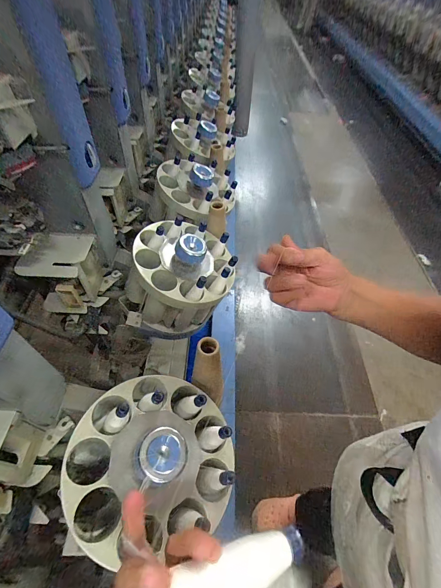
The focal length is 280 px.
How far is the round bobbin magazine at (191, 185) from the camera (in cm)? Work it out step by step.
Endpoints: (155, 187), (237, 187)
Actual size ≈ 24.4 cm
Size in the image = 237 - 155 = 82 px
Distance from the camera = focal length × actual size / size in the image = 280 × 24.4 / 82 = 83.3 cm
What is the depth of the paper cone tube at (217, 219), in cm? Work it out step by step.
Endpoints: (217, 200), (216, 237)
Actual size ≈ 10.2 cm
Size in the image = √((217 - 216)² + (237 - 200)²) = 37 px
Distance from the camera = focal length × actual size / size in the image = 280 × 10.2 / 37 = 77.2 cm
